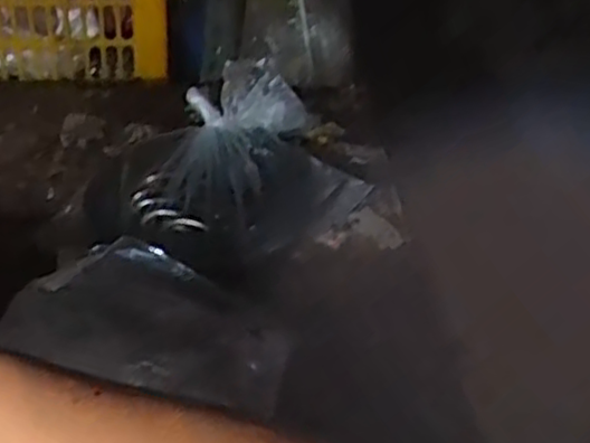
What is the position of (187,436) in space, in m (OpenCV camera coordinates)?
(-0.037, 0.074, 0.272)

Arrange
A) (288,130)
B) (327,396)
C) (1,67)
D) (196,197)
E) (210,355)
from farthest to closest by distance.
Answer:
(1,67), (288,130), (196,197), (327,396), (210,355)

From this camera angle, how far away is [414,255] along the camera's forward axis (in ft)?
2.02

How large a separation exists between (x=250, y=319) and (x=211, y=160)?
0.18 m

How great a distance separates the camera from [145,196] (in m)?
0.59

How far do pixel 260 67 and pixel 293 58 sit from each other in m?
0.20

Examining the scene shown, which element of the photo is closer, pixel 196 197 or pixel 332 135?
pixel 196 197

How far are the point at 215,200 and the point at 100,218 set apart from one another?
0.281 feet

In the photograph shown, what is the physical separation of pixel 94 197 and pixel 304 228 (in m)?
0.16

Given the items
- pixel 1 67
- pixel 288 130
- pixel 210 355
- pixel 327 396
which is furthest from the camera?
pixel 1 67

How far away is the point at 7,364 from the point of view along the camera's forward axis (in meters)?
0.30

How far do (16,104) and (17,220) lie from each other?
6.72 inches

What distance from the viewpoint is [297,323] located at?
1.810 feet

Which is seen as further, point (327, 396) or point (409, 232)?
point (409, 232)

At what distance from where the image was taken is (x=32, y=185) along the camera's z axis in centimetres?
63.4

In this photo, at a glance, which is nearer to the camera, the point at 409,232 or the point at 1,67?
the point at 409,232

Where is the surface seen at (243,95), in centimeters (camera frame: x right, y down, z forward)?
(-4.4, -10.6, 66.8)

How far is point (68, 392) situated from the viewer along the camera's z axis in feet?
0.97

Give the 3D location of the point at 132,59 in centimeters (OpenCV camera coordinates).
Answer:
(-17.6, -17.5, 85.3)

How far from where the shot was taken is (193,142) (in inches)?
24.98

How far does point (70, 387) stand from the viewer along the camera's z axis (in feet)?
0.98

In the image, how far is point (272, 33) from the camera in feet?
2.83

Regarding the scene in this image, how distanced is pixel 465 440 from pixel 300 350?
4.83 inches
